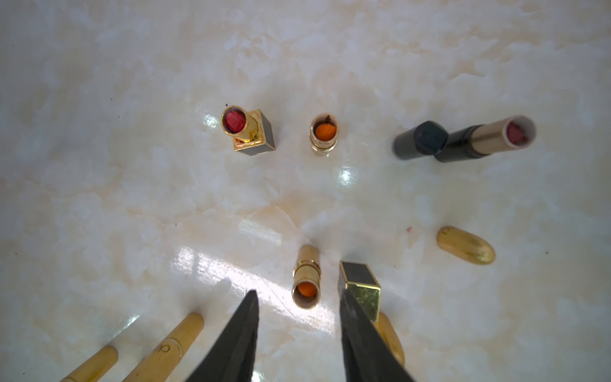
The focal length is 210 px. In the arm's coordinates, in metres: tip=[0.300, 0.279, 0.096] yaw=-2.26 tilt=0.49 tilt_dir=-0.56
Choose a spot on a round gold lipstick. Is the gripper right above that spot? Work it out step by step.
Round gold lipstick: at (305, 281)
Where the gripper would land: (303, 276)
Offset right in the picture ~ 0.001 m
Offset up in the picture ~ -0.002 m
Picture right, in the arm's axes = (cos(yaw), sin(yaw)) = (cos(-2.26), sin(-2.26)) = (-0.636, -0.772)
Picture up, in the arm's axes = (-sin(yaw), cos(yaw)) = (0.772, -0.636)
Move = offset right * picture right + offset up * picture up = 0.001 * (-0.636, -0.772) + (-0.002) * (0.772, -0.636) = (-0.002, 0.001) m
Target = tip + move = (0.300, 0.279) + (-0.002, 0.001) = (0.298, 0.280) m
Length of the move = sqrt((-0.002)**2 + 0.001**2) = 0.002 m
Lined up (within 0.02 m)? 0.002 < 0.02, so yes
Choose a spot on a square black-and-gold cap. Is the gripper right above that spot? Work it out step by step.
Square black-and-gold cap: at (358, 284)
Where the gripper would land: (303, 276)
Offset right in the picture ~ 0.035 m
Offset up in the picture ~ -0.010 m
Picture right, in the arm's axes = (cos(yaw), sin(yaw)) = (cos(-2.26), sin(-2.26)) = (-0.636, -0.772)
Picture up, in the arm's axes = (-sin(yaw), cos(yaw)) = (0.772, -0.636)
Move = offset right * picture right + offset up * picture up = 0.035 * (-0.636, -0.772) + (-0.010) * (0.772, -0.636) = (-0.030, -0.021) m
Target = tip + move = (0.300, 0.279) + (-0.030, -0.021) = (0.270, 0.258) m
Length of the move = sqrt((-0.030)**2 + (-0.021)**2) = 0.037 m
Lined up (within 0.02 m)? 0.037 >= 0.02, so no
